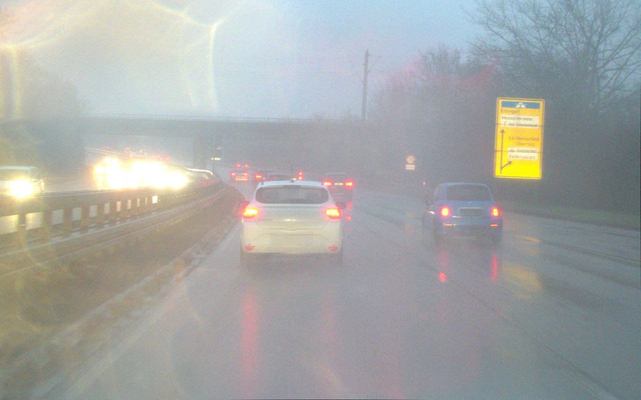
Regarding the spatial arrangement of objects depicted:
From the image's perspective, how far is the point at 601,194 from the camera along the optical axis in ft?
195

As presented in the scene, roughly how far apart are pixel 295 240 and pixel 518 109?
44.0 meters

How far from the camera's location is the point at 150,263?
1847 cm

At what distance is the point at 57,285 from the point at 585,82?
48.3m

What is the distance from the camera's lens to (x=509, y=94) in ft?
198

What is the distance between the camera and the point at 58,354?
31.5 feet

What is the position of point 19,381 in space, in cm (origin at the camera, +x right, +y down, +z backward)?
(-219, 135, -837)

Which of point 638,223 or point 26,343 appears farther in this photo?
point 638,223

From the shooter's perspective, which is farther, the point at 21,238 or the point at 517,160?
the point at 517,160

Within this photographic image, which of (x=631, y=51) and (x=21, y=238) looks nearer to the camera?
(x=21, y=238)

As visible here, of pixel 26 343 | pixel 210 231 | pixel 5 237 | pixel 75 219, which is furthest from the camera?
pixel 210 231

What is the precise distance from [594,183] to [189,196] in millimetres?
32169

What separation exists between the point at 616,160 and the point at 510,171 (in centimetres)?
547

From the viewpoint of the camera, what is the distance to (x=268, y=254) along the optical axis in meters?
17.9

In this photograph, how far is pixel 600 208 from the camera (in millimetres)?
59528

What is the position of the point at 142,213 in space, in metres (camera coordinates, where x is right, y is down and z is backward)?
(-3.51, 0.35, -22.87)

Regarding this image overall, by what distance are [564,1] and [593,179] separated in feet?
30.6

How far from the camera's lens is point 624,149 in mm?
59086

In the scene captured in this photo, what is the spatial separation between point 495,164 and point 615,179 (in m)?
6.18

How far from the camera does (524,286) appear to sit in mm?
60230

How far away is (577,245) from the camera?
197 ft

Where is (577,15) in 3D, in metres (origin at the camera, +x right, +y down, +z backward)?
(13.41, -9.29, -59.23)

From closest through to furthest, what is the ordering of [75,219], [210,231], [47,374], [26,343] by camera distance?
[47,374]
[26,343]
[75,219]
[210,231]
